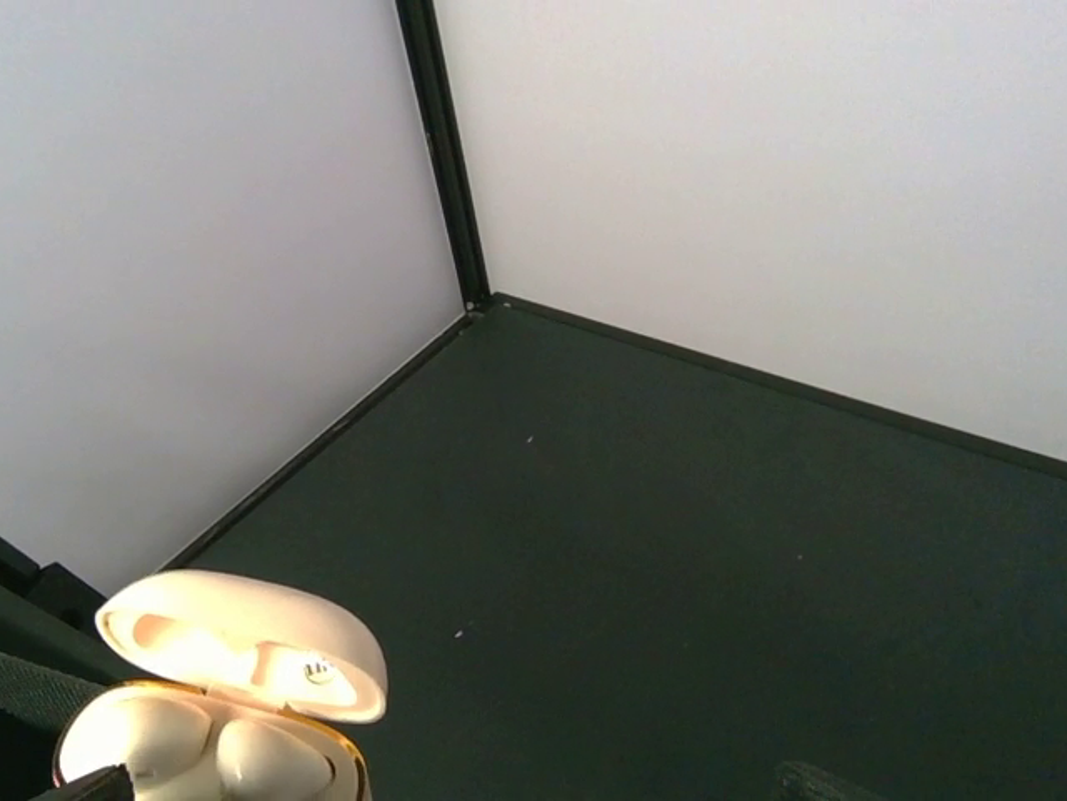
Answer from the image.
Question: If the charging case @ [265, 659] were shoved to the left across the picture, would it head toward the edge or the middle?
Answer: the edge

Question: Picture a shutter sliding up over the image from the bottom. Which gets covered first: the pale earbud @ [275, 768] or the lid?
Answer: the pale earbud

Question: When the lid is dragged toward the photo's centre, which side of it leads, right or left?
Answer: right

